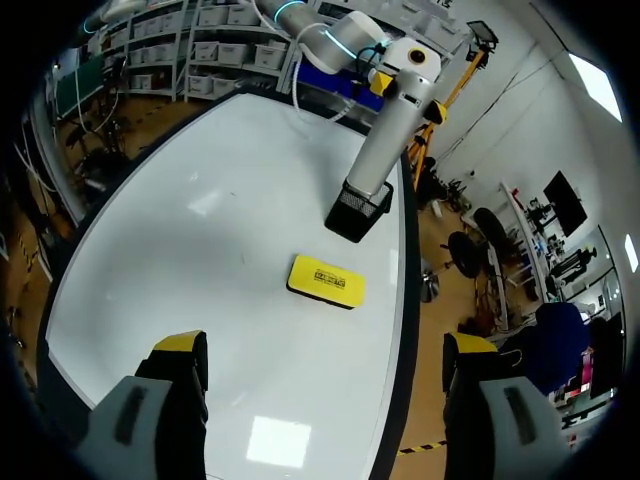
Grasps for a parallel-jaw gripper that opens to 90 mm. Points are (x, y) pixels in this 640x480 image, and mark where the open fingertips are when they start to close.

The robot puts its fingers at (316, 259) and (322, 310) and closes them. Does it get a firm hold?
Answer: Yes

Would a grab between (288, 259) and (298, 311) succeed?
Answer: No

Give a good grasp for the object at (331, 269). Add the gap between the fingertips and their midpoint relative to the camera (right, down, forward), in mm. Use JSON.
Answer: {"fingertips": [[323, 312], [327, 261]], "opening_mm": 81, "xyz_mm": [0, 60, 308]}

